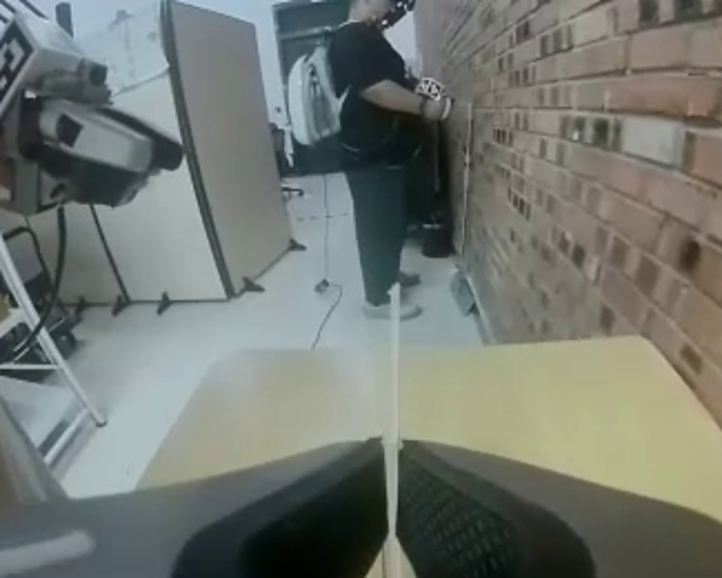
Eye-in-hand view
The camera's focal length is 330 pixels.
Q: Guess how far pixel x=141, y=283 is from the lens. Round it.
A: 214 centimetres
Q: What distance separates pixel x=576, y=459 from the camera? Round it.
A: 26 centimetres
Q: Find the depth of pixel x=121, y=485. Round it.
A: 102 centimetres
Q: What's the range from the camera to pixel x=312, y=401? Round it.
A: 38 centimetres
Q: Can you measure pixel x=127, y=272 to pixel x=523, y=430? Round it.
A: 254 centimetres
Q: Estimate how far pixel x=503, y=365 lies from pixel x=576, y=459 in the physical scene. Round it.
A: 14 centimetres
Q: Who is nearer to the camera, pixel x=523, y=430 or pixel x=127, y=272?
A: Pixel x=523, y=430
